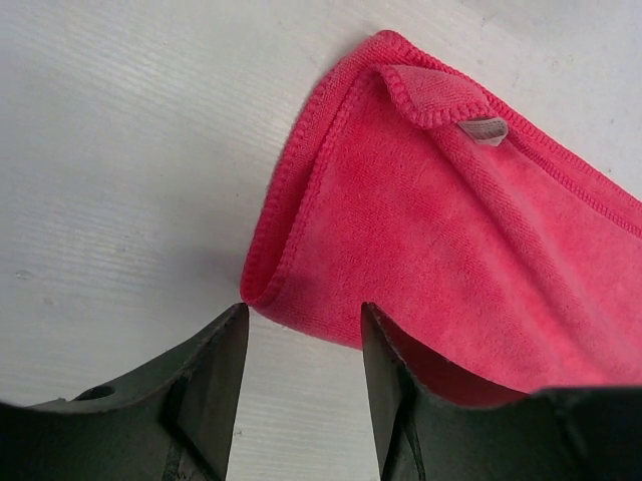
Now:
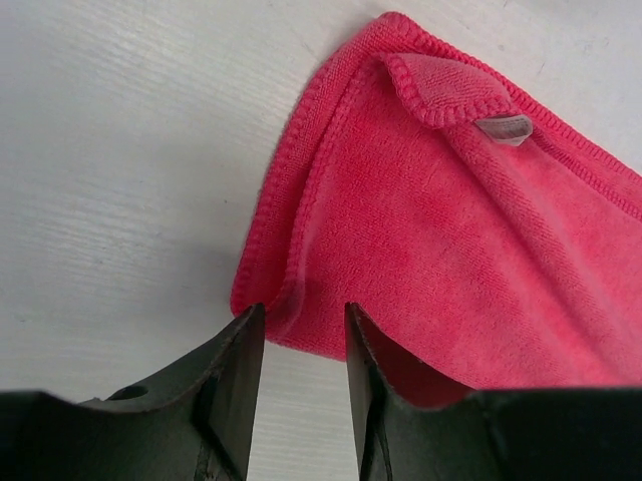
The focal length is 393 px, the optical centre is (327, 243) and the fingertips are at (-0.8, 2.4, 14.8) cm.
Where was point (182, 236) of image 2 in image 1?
[196, 227]
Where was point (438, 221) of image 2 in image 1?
[428, 215]
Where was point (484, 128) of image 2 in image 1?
[466, 130]
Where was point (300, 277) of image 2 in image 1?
[303, 265]
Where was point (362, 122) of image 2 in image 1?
[360, 125]
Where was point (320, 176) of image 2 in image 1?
[323, 172]
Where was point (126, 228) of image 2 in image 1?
[147, 218]
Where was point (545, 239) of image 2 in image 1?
[523, 231]
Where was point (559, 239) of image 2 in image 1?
[536, 231]
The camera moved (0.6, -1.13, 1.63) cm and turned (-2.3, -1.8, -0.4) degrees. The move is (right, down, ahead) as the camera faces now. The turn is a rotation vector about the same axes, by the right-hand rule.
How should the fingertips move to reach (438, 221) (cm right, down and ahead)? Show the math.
Match in image 1: (428, 215)
Lens distortion: small
Corrected for the turn = (428, 215) rotated by (2.3, 1.8, 0.4) degrees = (442, 200)
Shift in y = 200 - 221 = -21 px
Pixels from centre = 200 - 243 = -43 px
Depth = (focal length * move down - pixels from centre * move ahead) / shift = (393 * (-1.13) - (-43) * 1.63) / (-21) = (-444.09 - (-70.09)) / (-21) = -374 / (-21) = 17.8 cm
Right of the camera = (x - centre x) * depth / focal length = (438 - 327) * 17.8 / 393 = 5.0 cm
Down from the camera = (y - centre y) * depth / focal length = (221 - 243) * 17.8 / 393 = -1.0 cm
Offset = (right, down, depth) - fingertips = (5.0, -1.0, 17.8) - (-0.8, 2.4, 14.8) = (5.8, -3.4, 3.0) cm
Between the fingers? no
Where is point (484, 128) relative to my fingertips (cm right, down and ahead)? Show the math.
Match in image 1: (466, 130)
Lens distortion: small
Corrected for the turn = (466, 130) rotated by (2.3, 1.8, 0.4) degrees = (483, 112)
Shift in y = 112 - 128 = -16 px
Pixels from centre = 112 - 243 = -131 px
Depth = (focal length * move down - pixels from centre * move ahead) / shift = (393 * (-1.13) - (-131) * 1.63) / (-16) = (-444.09 - (-213.53)) / (-16) = -230.56 / (-16) = 14.4 cm
Right of the camera = (x - centre x) * depth / focal length = (484 - 327) * 14.4 / 393 = 5.8 cm
Down from the camera = (y - centre y) * depth / focal length = (128 - 243) * 14.4 / 393 = -4.2 cm
Offset = (right, down, depth) - fingertips = (5.8, -4.2, 14.4) - (-0.8, 2.4, 14.8) = (6.6, -6.6, -0.4) cm
Between the fingers? no
